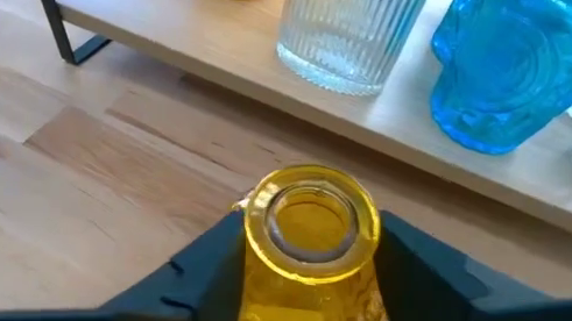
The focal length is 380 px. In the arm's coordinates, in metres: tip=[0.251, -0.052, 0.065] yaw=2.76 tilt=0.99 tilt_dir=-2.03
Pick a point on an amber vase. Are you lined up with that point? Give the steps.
Amber vase: pixel (312, 261)
Spot straight below the gripper: (308, 230)
Offset right in the picture ≈ -0.001 m
Offset up in the picture ≈ -0.013 m
Picture right, in the arm's axes = (cos(yaw), sin(yaw)) = (cos(2.76), sin(2.76)) = (-0.928, 0.372)
Picture up, in the arm's axes = (-sin(yaw), cos(yaw)) = (-0.372, -0.928)
Move = offset right * picture right + offset up * picture up = -0.001 * (-0.928, 0.372) + (-0.013) * (-0.372, -0.928) = (0.006, 0.012) m
Target = tip + move = (0.251, -0.052) + (0.006, 0.012) = (0.257, -0.040) m
Distance to move = sqrt(0.006^2 + 0.012^2) = 0.013 m
Lined up (within 0.02 m)? 0.013 < 0.02, so yes
